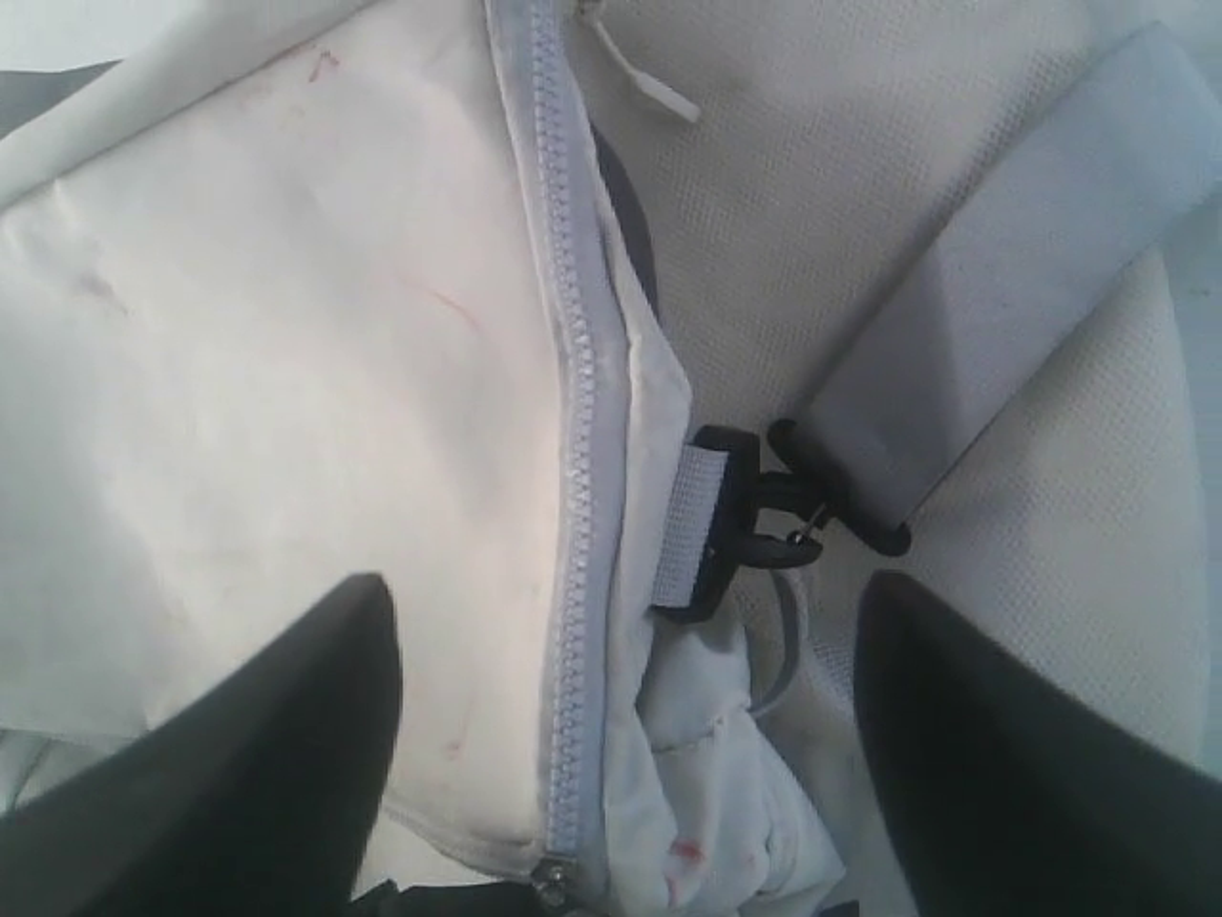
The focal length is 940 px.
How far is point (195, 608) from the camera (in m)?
0.305
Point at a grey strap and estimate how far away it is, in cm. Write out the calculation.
Position in the image: (1121, 157)
Edges: (835, 466), (1201, 76)
Size in pixels = √((1201 − 835)² + (466 − 76)²) = 535 px
Physical size ≈ 13.1 cm
Depth = focal length × physical size ÷ size in pixels = 940 × 13.1 ÷ 535 = 23.0 cm
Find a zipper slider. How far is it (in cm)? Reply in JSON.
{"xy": [652, 86], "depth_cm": 27.3}
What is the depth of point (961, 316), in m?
0.239
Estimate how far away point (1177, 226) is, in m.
0.236
